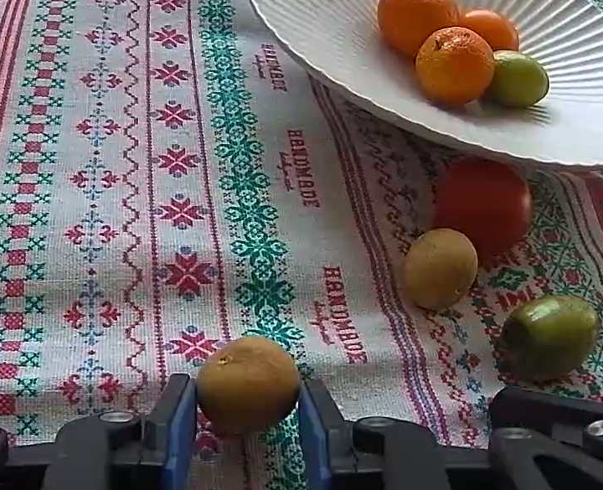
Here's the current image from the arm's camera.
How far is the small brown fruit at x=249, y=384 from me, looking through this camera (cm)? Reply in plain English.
From the lens, the small brown fruit at x=249, y=384 is about 15.0 cm away.
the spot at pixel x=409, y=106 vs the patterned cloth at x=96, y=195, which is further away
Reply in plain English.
Comparing the patterned cloth at x=96, y=195 and the spot at pixel x=409, y=106, the more distant object is the spot at pixel x=409, y=106.
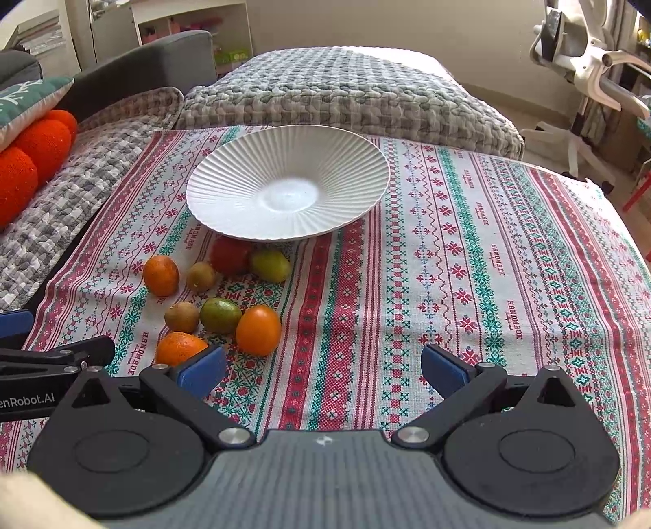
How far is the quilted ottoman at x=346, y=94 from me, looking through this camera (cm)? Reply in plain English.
From the lens, the quilted ottoman at x=346, y=94 is about 40.9 cm away.
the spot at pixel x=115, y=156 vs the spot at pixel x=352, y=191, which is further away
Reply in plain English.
Comparing the spot at pixel x=352, y=191 and the spot at pixel x=115, y=156, the more distant object is the spot at pixel x=115, y=156.
